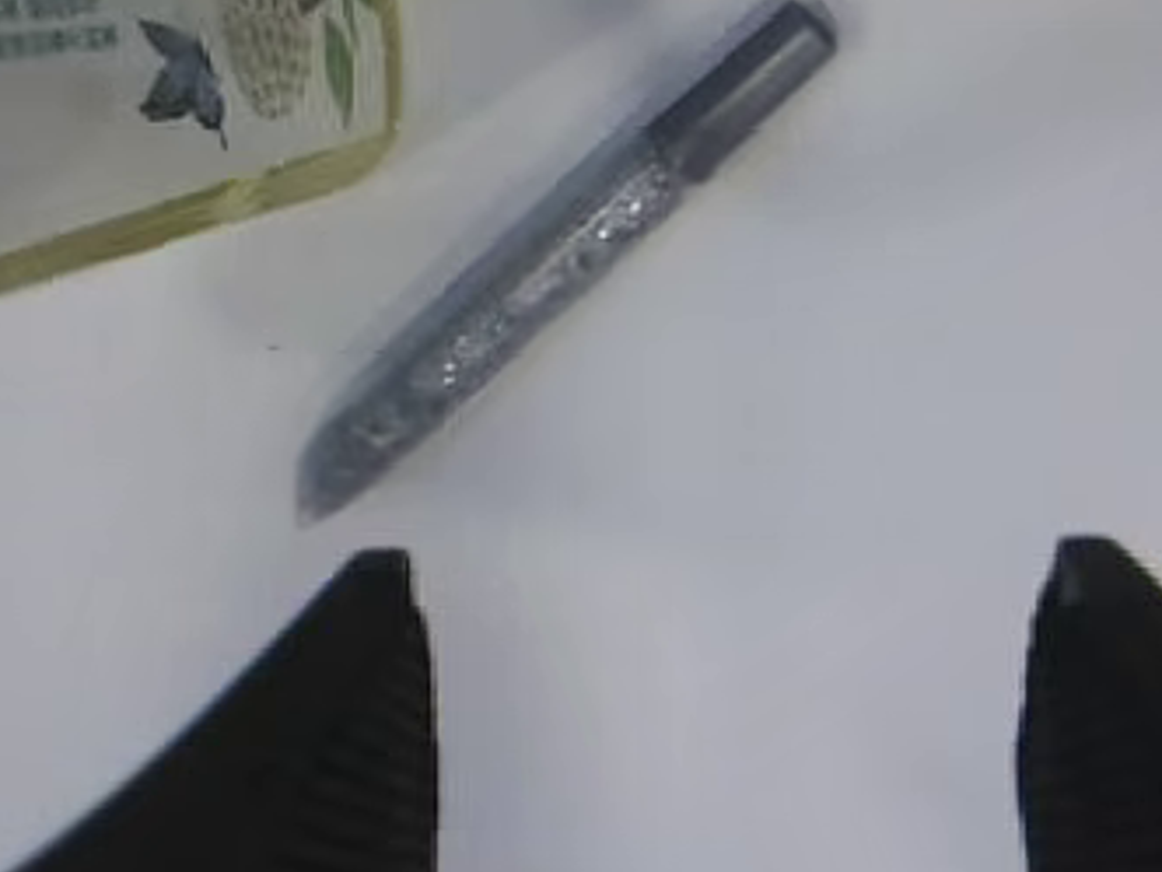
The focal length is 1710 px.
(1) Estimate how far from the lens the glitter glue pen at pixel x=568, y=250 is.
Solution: ~28.9 cm
